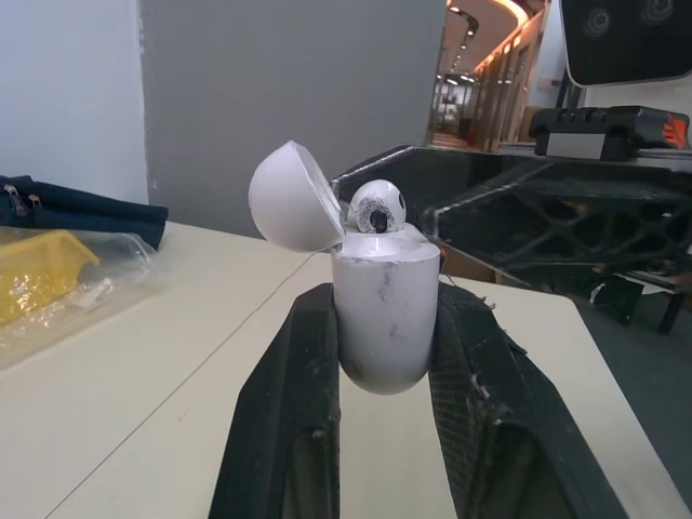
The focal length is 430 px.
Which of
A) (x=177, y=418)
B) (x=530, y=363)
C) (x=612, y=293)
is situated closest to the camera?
(x=530, y=363)

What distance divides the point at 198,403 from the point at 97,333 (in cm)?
15.3

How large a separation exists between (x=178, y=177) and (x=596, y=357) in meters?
0.753

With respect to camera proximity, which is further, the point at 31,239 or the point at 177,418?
the point at 31,239

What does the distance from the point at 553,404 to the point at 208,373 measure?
0.347 meters

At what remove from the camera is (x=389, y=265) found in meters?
0.073

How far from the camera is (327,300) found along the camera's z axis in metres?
0.084

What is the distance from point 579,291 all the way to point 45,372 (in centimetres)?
40.2

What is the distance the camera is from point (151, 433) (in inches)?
11.68

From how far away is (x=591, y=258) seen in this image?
10.1cm

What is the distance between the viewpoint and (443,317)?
0.080 metres

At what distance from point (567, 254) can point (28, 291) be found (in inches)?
18.98

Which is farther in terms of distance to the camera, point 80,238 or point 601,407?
point 80,238

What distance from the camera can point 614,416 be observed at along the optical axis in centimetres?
35.6

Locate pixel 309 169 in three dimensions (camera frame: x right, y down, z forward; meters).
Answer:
(-0.008, -0.017, 0.080)

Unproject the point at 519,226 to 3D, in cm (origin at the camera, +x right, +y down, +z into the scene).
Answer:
(3.7, -0.8, 9.3)

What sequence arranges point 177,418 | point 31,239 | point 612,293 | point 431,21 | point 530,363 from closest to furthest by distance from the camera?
1. point 530,363
2. point 612,293
3. point 177,418
4. point 31,239
5. point 431,21

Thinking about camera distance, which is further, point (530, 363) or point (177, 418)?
point (177, 418)

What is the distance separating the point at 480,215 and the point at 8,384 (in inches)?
15.66

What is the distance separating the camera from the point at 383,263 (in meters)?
0.073

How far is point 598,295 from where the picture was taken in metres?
0.108

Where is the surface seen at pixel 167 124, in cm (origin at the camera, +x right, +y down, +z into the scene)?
(-34.7, -25.9, 79.7)

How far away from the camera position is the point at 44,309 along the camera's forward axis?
0.405 metres
